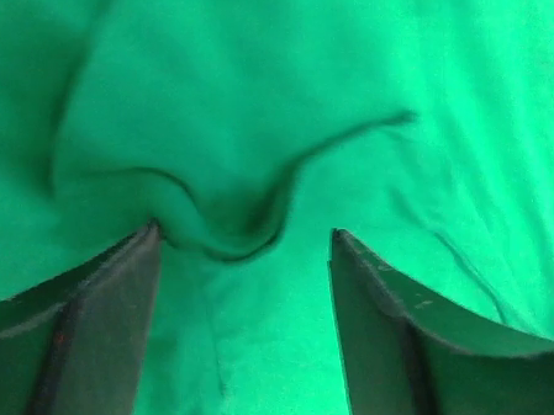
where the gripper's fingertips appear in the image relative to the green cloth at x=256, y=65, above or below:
below
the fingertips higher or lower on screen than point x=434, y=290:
higher
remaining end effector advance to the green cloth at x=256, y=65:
5.8 cm
